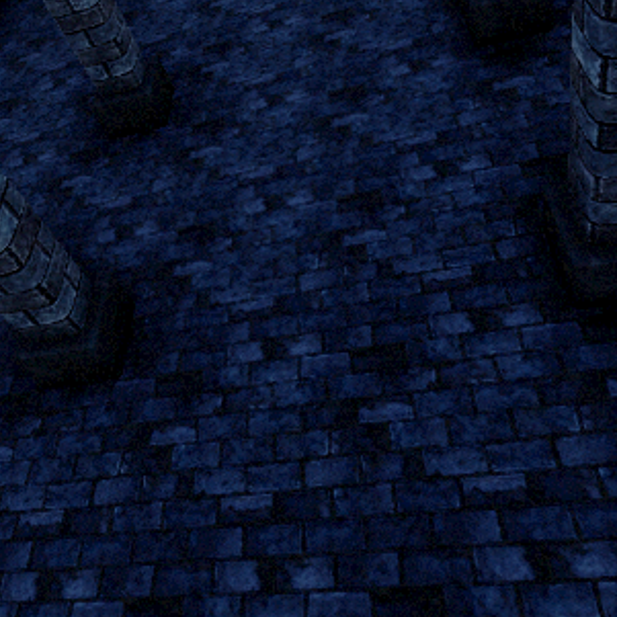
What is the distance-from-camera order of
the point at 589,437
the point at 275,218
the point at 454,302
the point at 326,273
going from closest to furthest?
the point at 589,437 → the point at 454,302 → the point at 326,273 → the point at 275,218

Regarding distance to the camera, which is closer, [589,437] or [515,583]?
[515,583]

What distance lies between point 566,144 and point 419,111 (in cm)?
132

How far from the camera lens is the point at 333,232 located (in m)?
5.48

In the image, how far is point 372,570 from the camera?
4057 millimetres

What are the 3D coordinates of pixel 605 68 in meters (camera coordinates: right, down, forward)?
(1.40, -1.15, 3.13)

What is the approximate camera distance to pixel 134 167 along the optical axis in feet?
21.8

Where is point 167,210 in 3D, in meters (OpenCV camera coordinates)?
(-1.37, -0.96, 6.14)

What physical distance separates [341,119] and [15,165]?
390 centimetres

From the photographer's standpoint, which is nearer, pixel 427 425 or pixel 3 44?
pixel 427 425

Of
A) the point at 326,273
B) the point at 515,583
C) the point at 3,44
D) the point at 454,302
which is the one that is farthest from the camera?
the point at 3,44

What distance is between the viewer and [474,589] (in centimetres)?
390

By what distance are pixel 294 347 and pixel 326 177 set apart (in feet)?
5.67

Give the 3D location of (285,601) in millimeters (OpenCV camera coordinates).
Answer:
(-157, 1614, 4074)

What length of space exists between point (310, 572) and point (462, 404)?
1364mm

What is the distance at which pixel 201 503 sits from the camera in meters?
4.50

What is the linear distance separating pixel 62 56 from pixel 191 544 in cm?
698

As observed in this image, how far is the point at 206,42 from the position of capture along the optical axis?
25.2 ft

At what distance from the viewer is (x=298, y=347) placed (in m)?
4.96

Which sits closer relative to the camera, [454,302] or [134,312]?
[454,302]

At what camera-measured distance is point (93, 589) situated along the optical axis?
436 cm

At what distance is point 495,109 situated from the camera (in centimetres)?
581

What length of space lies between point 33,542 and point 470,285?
3.51 metres
